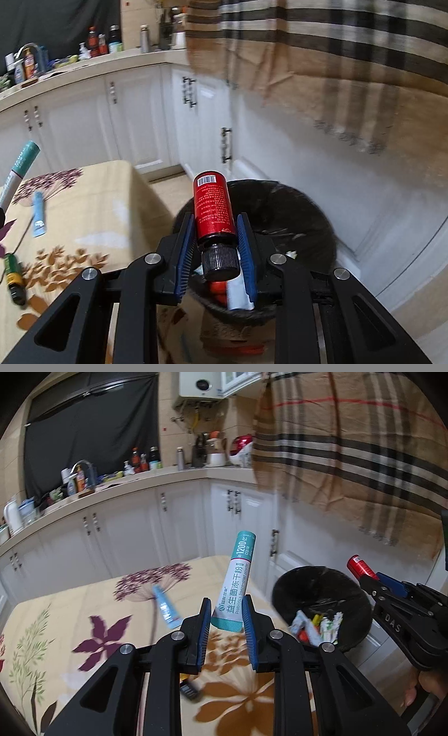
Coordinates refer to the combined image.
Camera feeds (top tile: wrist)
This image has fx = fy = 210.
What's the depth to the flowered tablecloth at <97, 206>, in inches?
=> 10.1
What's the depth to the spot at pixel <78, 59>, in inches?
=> 41.9
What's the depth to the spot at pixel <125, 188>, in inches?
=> 11.4
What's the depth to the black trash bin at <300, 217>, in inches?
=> 15.3
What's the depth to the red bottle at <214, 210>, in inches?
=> 4.7
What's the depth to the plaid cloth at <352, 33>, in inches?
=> 6.3
